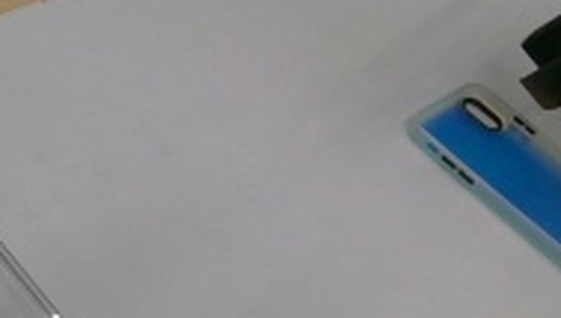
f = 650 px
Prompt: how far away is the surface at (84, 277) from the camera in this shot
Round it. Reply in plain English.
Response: About 0.28 m from the camera.

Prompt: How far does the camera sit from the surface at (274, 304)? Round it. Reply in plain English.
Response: Approximately 0.29 m.

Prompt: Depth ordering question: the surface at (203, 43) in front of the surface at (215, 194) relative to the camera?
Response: No

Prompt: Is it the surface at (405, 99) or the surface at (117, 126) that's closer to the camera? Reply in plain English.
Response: The surface at (117, 126) is in front.

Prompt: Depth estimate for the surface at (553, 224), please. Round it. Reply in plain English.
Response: 0.38 m, roughly.

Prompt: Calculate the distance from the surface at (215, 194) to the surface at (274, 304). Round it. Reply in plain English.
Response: It's about 0.07 m.

